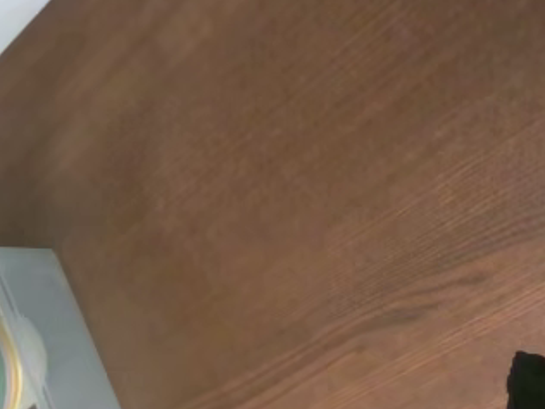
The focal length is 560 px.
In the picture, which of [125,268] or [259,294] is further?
[125,268]

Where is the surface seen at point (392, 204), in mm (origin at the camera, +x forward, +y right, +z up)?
(407, 83, 0)

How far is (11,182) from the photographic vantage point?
21.00 inches

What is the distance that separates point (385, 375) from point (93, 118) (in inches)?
12.88

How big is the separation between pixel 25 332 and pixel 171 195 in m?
0.159

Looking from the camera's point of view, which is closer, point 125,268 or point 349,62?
point 349,62

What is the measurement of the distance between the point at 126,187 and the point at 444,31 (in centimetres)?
28.2

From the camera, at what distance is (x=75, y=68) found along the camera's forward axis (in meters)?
0.508

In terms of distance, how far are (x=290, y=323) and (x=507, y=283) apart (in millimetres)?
152

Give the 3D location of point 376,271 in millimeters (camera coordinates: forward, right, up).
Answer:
(409, 73, -47)

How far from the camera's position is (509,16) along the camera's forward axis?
1.256 ft

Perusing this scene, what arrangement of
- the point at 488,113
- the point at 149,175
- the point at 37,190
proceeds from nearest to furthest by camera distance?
the point at 488,113, the point at 149,175, the point at 37,190

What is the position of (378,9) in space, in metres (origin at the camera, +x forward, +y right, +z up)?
(0.412, 0.076, 0.142)

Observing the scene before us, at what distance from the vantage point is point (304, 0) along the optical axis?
431 millimetres

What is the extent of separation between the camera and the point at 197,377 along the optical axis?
45.7cm

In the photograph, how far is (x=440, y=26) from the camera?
397 millimetres

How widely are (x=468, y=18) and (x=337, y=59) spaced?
0.302 ft

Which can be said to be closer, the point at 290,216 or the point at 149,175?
the point at 290,216

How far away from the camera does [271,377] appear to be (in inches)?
17.12

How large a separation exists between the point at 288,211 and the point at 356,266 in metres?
0.064

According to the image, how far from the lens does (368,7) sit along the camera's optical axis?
16.32 inches

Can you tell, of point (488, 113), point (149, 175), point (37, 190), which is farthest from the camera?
point (37, 190)

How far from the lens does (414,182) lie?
402 millimetres
